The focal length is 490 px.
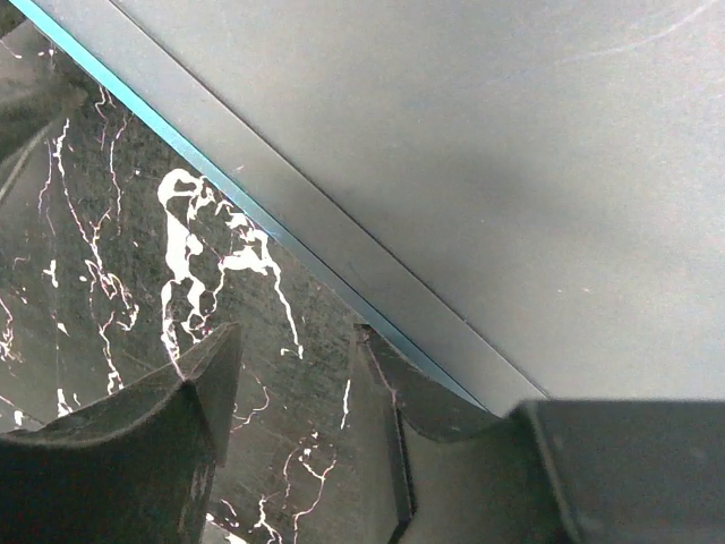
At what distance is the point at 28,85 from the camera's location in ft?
0.449

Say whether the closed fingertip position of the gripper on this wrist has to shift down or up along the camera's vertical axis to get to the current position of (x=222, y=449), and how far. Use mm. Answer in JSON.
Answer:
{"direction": "down", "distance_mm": 26}

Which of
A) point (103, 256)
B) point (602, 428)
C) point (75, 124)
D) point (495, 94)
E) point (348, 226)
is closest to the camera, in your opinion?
point (602, 428)

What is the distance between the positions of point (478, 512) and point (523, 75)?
8.1 cm

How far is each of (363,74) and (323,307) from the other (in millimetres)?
104

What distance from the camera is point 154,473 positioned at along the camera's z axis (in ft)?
0.227

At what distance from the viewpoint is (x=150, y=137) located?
179 mm

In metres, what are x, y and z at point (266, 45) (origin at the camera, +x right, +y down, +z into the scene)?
(-0.022, -0.050, 0.108)

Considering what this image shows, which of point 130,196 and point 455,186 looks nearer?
point 455,186

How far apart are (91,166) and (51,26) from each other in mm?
81

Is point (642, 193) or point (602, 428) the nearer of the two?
point (602, 428)

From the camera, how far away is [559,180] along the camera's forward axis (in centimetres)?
10.5

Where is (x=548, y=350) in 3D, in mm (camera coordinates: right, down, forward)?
(45, 19, 123)

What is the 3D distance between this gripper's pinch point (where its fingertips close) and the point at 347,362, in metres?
0.058

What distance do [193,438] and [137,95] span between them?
0.290 feet

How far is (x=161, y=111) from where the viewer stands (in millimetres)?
124

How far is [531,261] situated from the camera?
0.114 metres

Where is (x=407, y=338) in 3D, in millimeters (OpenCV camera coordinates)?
(12, 18, 134)

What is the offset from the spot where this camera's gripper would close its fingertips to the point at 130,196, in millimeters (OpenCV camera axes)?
(-74, -50, 47)

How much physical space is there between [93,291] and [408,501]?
21.4 centimetres

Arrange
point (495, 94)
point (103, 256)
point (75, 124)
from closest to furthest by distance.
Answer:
point (495, 94) < point (75, 124) < point (103, 256)

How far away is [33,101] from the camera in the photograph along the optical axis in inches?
5.42

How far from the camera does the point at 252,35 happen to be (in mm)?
108

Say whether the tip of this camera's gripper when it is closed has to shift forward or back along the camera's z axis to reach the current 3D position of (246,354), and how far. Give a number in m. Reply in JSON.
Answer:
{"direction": "forward", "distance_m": 0.068}

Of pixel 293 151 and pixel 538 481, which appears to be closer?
pixel 538 481

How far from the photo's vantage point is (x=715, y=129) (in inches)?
3.68
